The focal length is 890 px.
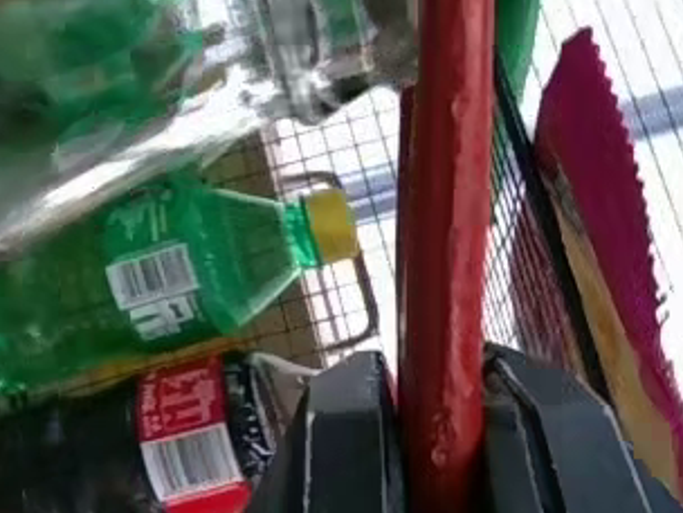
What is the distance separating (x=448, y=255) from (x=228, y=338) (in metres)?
0.291

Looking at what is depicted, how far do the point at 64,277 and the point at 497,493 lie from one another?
29.6 centimetres

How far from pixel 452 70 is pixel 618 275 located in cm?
11.8

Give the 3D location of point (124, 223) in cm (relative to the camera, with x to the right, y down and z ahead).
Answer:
(-8.1, -1.2, 33.2)

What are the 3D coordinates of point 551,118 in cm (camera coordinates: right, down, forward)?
(4.5, -3.0, 19.4)

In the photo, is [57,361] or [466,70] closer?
[466,70]

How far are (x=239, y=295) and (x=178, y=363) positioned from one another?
0.035 meters

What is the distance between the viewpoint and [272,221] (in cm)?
32.9

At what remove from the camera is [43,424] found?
1.082 ft

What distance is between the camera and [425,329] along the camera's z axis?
0.238ft

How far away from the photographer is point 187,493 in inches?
12.43

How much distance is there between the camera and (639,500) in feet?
0.222

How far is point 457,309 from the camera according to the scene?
0.236ft

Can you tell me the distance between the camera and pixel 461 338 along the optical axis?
7.2 cm

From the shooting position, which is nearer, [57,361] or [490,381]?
[490,381]

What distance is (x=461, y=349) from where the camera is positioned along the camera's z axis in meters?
0.072

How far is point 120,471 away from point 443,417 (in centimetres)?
27.2

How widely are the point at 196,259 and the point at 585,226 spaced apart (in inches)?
6.78

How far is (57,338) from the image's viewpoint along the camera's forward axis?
1.101 ft

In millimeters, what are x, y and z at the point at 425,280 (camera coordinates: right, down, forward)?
(7, 2, 72)
